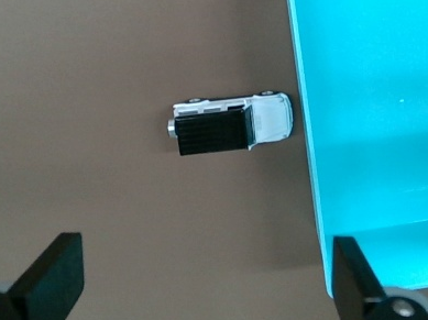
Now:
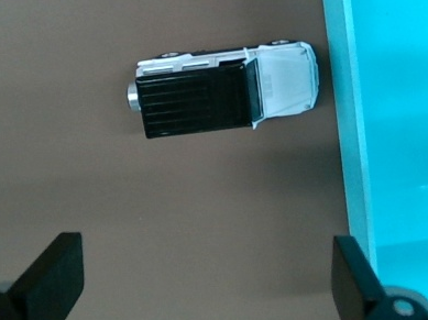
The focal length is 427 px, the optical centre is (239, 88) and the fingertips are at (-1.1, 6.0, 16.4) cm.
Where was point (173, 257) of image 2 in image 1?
[190, 239]
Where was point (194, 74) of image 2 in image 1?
[211, 115]
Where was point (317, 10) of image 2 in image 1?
[291, 72]
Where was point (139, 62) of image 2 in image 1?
[174, 105]
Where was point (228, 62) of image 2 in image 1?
[233, 107]
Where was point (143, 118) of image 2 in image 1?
[178, 142]
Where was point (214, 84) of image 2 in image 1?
[224, 122]
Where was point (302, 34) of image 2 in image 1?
[281, 88]
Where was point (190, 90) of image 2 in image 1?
[209, 125]
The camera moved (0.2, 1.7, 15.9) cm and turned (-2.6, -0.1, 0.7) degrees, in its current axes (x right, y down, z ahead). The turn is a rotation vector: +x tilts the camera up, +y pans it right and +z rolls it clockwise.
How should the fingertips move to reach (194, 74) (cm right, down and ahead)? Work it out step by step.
In image 1: (211, 115)
Lens distortion: small
With the camera's turn undone = (211, 115) rotated by (2.6, 0.1, -0.7) degrees = (212, 96)
Disparity in y = 96 - 74 = 22 px
Pixels from centre = 96 - 88 = 8 px
Depth = (focal length * move down - pixels from centre * move ahead) / disparity = (427 * 1.7 - 8 * 15.9) / 22 = (725.9 - 127.2) / 22 = 598.7 / 22 = 27.2 cm
Right of the camera = (x - centre x) * depth / focal length = (194 - 239) * 27.2 / 427 = -2.9 cm
Down from the camera = (y - centre y) * depth / focal length = (74 - 88) * 27.2 / 427 = -0.9 cm
From the fingertips = (right, down, depth) - fingertips = (-2.9, -0.9, 27.2) - (-1.1, 6.0, 16.4) = (-1.8, -6.9, 10.8) cm
Is that point where the fingertips would close? no
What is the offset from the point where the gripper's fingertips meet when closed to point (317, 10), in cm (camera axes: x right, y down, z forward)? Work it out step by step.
In image 1: (291, 72)
Lens distortion: small
With the camera's turn undone = (291, 72) rotated by (2.6, 0.1, -0.7) degrees = (292, 52)
Disparity in y = 52 - 10 = 42 px
Pixels from centre = 52 - 88 = -36 px
Depth = (focal length * move down - pixels from centre * move ahead) / disparity = (427 * 1.7 - (-36) * 15.9) / 42 = (725.9 - (-572.4)) / 42 = 1298.3 / 42 = 30.9 cm
Right of the camera = (x - centre x) * depth / focal length = (317 - 239) * 30.9 / 427 = 5.6 cm
Down from the camera = (y - centre y) * depth / focal length = (10 - 88) * 30.9 / 427 = -5.6 cm
From the fingertips = (right, down, depth) - fingertips = (5.6, -5.6, 30.9) - (-1.1, 6.0, 16.4) = (6.7, -11.6, 14.5) cm
Is that point where the fingertips would close? no
